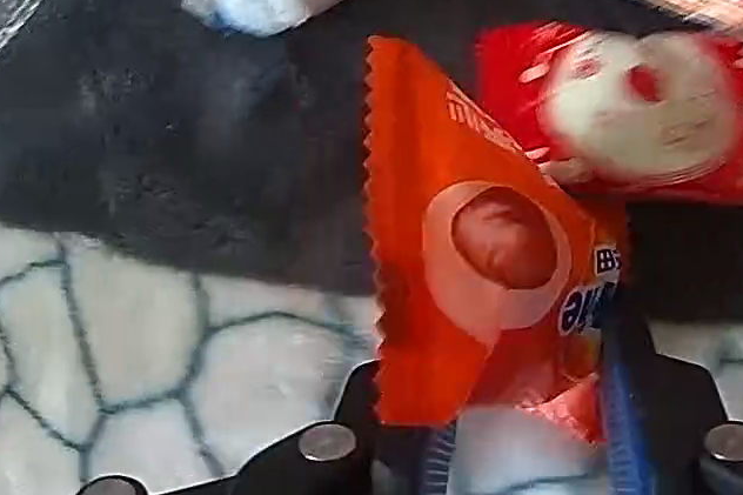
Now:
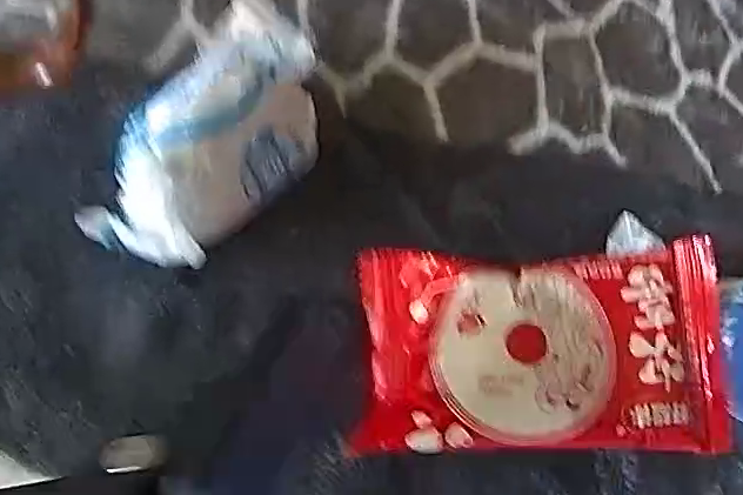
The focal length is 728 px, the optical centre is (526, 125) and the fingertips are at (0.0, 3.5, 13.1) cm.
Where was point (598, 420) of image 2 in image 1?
[720, 167]
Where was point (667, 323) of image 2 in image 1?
out of view
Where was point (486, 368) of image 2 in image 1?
[600, 106]
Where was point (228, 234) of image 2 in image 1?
out of view
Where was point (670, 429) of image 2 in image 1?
out of view
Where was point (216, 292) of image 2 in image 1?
[327, 66]
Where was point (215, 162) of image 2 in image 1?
out of view
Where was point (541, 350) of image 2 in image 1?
[658, 96]
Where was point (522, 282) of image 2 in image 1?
[641, 41]
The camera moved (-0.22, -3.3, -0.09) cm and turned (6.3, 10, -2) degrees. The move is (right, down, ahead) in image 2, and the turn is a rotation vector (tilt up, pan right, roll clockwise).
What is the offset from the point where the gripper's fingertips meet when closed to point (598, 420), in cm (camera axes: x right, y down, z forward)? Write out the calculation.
Match in image 1: (720, 167)
Lens distortion: too large to triangulate
Estimated depth ≈ 13.6 cm
Right of the camera ≈ 1.4 cm
Down from the camera ≈ 5.9 cm
From the fingertips = (right, down, depth) − fingertips = (1.4, 5.9, 13.6) − (0.0, 3.5, 13.1) = (1.4, 2.4, 0.5) cm
If I closed now, would that point be between the fingertips? no
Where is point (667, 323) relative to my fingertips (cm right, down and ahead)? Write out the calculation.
Match in image 1: out of view, so can't triangulate
Estimated depth ≈ 14.6 cm
Right of the camera = (x − centre x) × depth / focal length = (667 − 526) × 14.6 / 728 = 2.8 cm
Down from the camera = (y − centre y) × depth / focal length = (323 − 125) × 14.6 / 728 = 4.0 cm
From the fingertips = (right, down, depth) − fingertips = (2.8, 4.0, 14.6) − (0.0, 3.5, 13.1) = (2.8, 0.5, 1.5) cm
If I closed now, would that point be between the fingertips? maybe
